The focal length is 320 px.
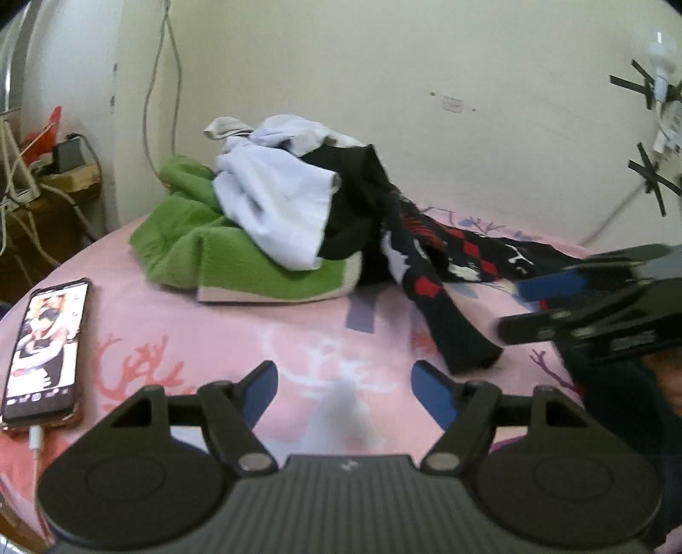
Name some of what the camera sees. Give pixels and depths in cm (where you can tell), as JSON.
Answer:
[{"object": "lit phone", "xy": [43, 349]}, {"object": "cream wall", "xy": [383, 85], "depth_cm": 50.2}, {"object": "pink printed bed", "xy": [255, 341], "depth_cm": 21.1}]

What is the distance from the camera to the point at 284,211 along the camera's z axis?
231mm

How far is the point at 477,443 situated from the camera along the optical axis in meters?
0.06

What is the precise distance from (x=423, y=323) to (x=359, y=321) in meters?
0.06

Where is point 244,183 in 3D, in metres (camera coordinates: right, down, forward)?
(-0.086, -0.091, 0.246)

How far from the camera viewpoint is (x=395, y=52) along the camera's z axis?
465 millimetres

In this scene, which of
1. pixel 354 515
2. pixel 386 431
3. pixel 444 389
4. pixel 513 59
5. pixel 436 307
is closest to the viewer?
pixel 354 515

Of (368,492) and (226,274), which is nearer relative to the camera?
(368,492)

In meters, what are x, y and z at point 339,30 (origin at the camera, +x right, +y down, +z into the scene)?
(-0.012, -0.505, 0.454)

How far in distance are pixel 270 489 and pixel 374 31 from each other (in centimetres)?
67.2

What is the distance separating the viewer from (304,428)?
160 mm

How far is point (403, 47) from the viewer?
0.46 metres

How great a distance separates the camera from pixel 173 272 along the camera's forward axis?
20.7 cm

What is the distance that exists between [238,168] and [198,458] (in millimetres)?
263

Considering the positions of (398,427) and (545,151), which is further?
(545,151)

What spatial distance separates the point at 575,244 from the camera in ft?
1.92

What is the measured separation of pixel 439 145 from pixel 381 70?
0.19 m

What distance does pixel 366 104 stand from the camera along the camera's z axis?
1.727 feet
